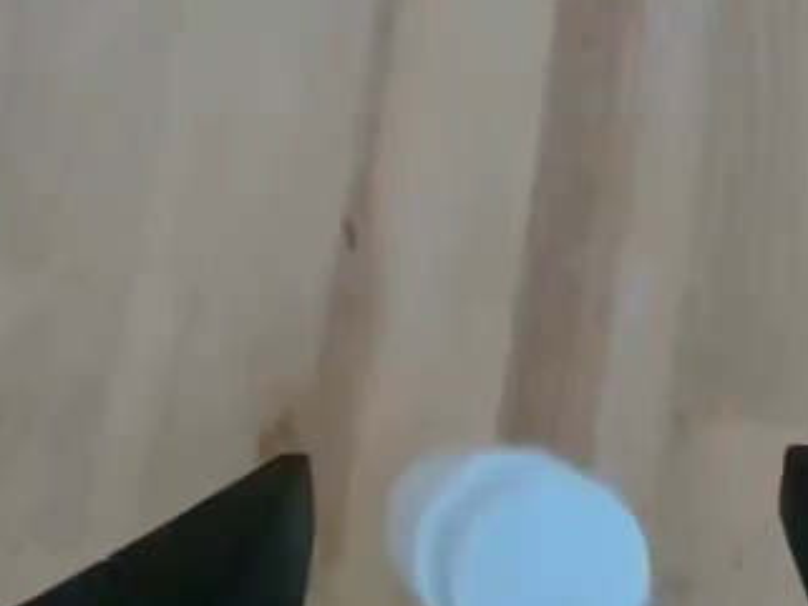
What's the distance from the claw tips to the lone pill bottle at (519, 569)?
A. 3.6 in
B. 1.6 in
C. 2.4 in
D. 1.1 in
B
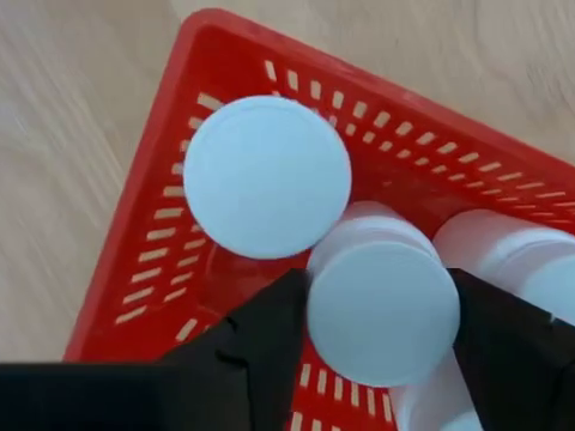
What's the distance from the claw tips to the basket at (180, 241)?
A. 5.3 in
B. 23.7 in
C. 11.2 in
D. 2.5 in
D
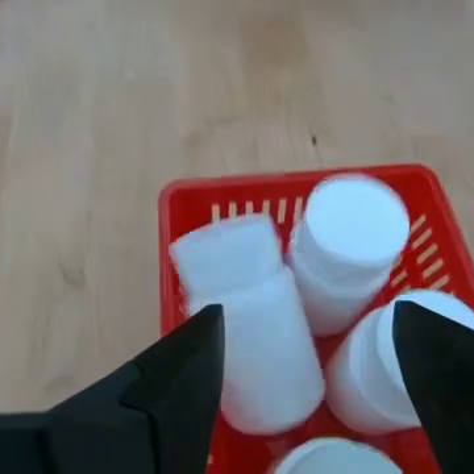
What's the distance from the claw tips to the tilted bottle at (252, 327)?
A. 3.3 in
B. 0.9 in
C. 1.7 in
B
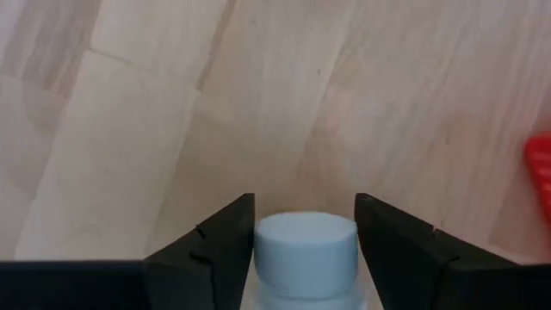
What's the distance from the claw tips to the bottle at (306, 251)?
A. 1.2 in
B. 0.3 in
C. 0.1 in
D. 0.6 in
A
